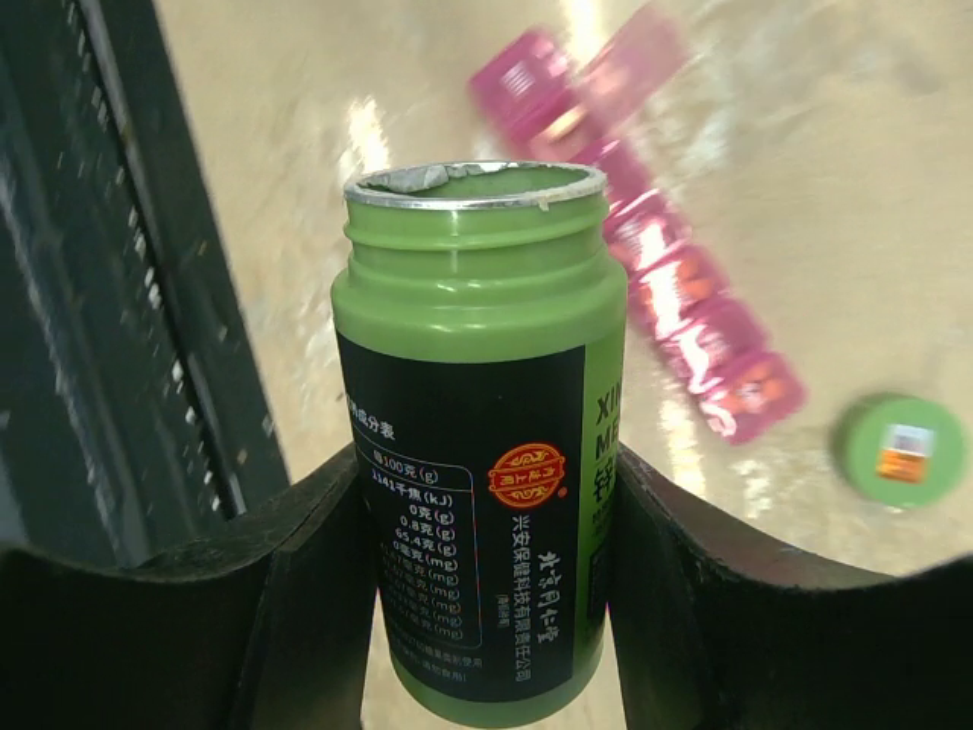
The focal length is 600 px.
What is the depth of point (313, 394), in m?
0.303
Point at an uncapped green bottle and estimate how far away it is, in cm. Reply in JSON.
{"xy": [479, 440], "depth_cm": 8.8}
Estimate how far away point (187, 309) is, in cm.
30.8
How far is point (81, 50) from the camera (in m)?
0.295
